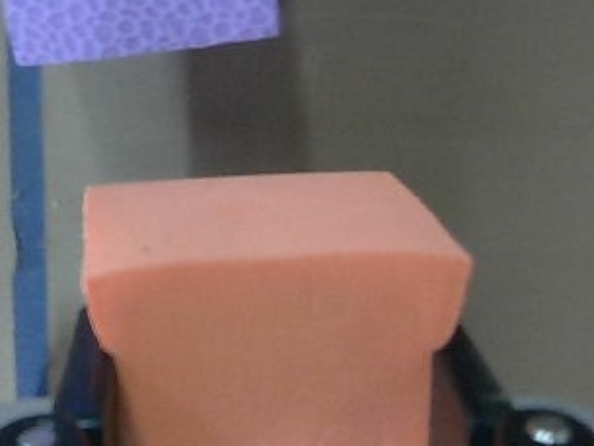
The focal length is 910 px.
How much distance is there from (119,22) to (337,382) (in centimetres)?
9.1

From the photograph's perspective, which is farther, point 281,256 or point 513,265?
point 513,265

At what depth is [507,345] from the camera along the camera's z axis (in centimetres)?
28.8

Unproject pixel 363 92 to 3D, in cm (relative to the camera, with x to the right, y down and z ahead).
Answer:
(1.9, -3.8, 26.3)

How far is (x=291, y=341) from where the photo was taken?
140 mm

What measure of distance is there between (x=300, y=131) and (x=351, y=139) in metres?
0.015

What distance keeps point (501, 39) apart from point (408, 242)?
13.4 centimetres

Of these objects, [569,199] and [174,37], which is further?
[569,199]

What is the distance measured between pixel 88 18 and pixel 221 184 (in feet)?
0.160

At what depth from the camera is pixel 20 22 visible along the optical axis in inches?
7.36

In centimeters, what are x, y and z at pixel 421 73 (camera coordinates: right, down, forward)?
(3.5, -4.3, 26.3)

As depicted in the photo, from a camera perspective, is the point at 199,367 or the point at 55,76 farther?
the point at 55,76

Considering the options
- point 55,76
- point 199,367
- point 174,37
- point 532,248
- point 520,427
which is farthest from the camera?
point 532,248

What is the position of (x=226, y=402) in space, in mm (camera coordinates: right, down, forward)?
(-11, 27, 141)

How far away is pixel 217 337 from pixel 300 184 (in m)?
0.046

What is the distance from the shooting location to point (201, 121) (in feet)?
0.863

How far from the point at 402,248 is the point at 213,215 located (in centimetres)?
3.4

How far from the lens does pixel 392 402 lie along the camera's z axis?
5.71 inches

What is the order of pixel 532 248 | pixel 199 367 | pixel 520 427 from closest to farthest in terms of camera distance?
pixel 520 427 < pixel 199 367 < pixel 532 248

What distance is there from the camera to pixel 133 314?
13.6 cm

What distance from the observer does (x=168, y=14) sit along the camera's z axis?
0.188m

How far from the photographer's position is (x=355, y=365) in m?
0.143

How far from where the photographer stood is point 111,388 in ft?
0.448
